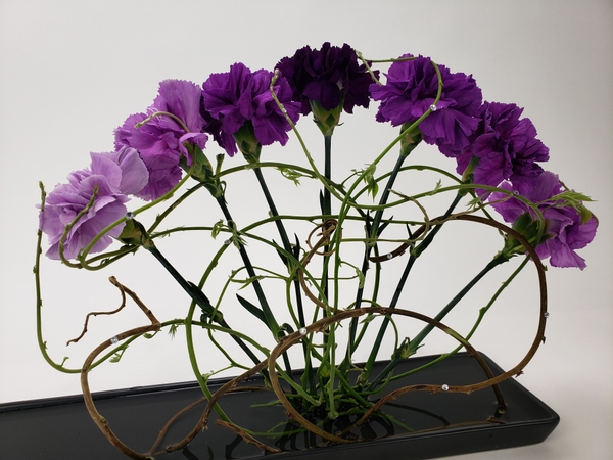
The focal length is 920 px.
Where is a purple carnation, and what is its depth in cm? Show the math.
Pixel: (166, 135)
Endpoints: (143, 198), (184, 81)
Size in pixels = √((184 − 143)² + (198 − 81)²) = 124 px
True size ≈ 7.0 cm
Distance = focal length × true size ÷ size in pixels = 920 × 7.0 ÷ 124 = 51.9 cm
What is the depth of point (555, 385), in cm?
74.3
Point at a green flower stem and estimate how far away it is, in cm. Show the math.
Pixel: (369, 248)
Endpoints: (346, 359), (402, 154)
Size in pixels = √((402 − 346)² + (359 − 154)²) = 213 px
True size ≈ 12.8 cm
Distance = focal length × true size ÷ size in pixels = 920 × 12.8 ÷ 213 = 55.3 cm
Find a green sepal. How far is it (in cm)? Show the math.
Pixel: (526, 232)
Endpoints: (504, 255), (539, 221)
Size in pixels = √((539 − 504)² + (255 − 221)²) = 49 px
True size ≈ 3.0 cm
Distance = focal length × true size ÷ size in pixels = 920 × 3.0 ÷ 49 = 56.3 cm
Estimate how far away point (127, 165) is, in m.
0.498
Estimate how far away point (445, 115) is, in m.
0.516
